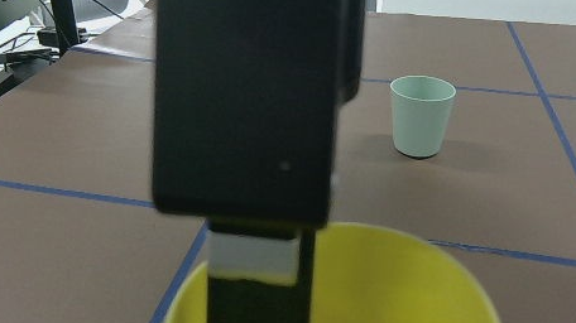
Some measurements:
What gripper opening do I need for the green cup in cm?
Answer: 6.8 centimetres
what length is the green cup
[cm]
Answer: 10.4 centimetres
